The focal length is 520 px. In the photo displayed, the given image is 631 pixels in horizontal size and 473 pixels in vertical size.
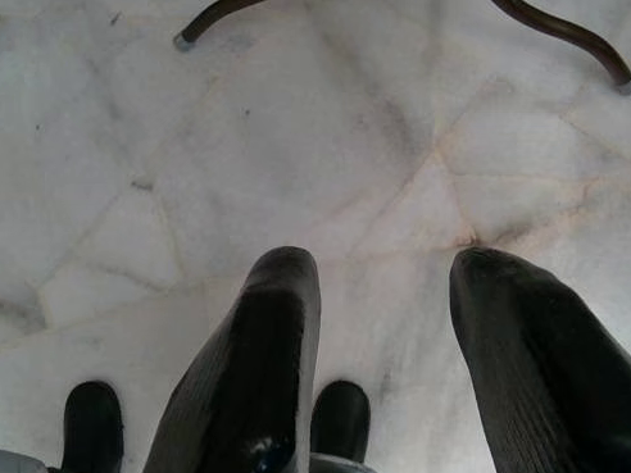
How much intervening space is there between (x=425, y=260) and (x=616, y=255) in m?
0.246

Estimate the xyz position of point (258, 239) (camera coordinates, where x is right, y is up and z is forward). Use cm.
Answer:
(-7.7, -0.4, 69.8)

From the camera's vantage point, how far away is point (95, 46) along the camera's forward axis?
0.788 metres

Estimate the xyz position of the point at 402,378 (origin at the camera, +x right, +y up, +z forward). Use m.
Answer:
(0.108, -0.178, 0.650)

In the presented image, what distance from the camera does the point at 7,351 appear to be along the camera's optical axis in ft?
2.260

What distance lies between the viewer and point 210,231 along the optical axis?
0.705m

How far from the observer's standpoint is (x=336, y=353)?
66.2 centimetres

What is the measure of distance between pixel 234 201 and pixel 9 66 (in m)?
0.432

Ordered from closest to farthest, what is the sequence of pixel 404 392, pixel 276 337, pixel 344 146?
pixel 276 337 < pixel 404 392 < pixel 344 146

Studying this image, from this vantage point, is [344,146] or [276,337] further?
[344,146]

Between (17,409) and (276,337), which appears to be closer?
(276,337)

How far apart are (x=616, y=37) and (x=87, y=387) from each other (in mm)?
862

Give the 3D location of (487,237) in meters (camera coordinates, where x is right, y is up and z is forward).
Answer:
(0.226, -0.002, 0.682)

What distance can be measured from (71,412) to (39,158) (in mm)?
362

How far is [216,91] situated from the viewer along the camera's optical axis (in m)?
0.750

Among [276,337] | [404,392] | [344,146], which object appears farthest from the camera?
[344,146]

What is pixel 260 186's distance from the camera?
2.343ft

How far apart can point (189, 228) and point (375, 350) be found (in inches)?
11.67

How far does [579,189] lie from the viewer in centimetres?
68.9

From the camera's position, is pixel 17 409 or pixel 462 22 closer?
pixel 17 409

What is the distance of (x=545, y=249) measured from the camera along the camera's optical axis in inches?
26.58

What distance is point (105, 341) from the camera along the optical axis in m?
0.682

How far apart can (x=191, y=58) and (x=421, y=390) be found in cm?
56.7
